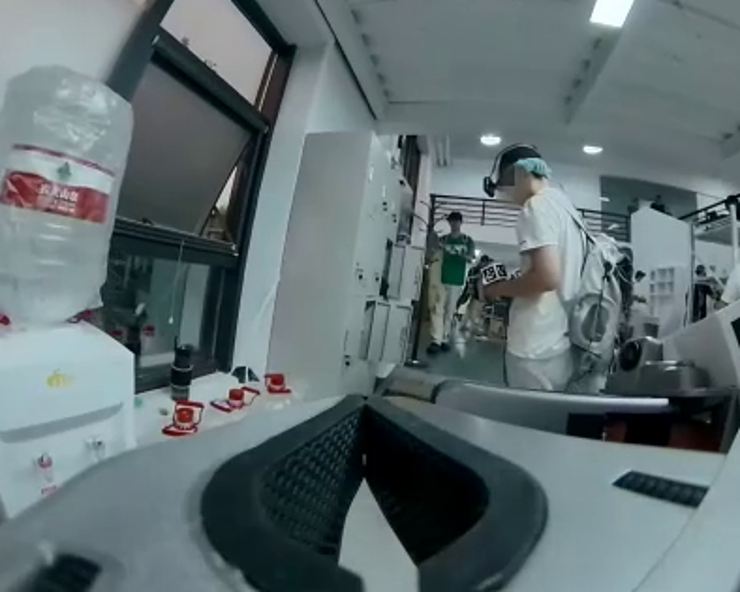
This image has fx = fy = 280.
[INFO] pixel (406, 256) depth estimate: 2.1 metres.
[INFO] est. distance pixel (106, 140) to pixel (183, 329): 1.5 metres.
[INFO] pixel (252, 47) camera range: 1.3 metres.
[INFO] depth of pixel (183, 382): 1.1 metres.
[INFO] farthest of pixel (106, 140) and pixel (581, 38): Pixel (581, 38).
